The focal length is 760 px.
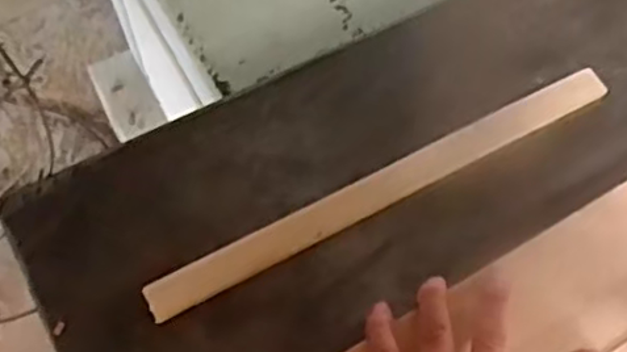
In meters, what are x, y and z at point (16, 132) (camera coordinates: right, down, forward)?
(-0.629, -0.094, 1.640)

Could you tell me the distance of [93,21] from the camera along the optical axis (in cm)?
170.6

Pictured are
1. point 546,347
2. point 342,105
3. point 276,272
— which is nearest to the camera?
point 546,347

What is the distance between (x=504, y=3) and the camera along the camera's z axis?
0.59 metres

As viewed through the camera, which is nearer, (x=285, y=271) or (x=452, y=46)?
(x=285, y=271)

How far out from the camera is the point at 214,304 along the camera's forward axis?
1.591 ft

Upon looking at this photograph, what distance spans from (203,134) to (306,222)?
0.339ft

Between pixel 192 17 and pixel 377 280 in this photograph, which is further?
pixel 192 17

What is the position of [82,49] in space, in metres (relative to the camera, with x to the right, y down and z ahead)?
(-0.513, -0.282, 1.705)

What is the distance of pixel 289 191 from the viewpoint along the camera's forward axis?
1.715 ft

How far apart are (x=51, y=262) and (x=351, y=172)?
8.05 inches

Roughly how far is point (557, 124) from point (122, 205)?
311 mm

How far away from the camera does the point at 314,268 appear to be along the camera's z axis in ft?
1.62

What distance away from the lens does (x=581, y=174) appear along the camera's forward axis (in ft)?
1.74

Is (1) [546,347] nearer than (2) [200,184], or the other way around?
(1) [546,347]

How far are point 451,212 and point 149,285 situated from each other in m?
0.20

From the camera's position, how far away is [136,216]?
510mm

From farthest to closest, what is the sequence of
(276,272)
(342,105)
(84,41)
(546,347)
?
1. (84,41)
2. (342,105)
3. (276,272)
4. (546,347)

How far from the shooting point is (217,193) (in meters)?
0.52

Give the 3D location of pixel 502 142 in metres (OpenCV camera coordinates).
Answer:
(0.135, -0.024, 0.536)

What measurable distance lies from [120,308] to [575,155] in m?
0.33

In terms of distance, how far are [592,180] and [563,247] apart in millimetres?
76

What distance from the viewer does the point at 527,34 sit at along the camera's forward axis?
22.79 inches
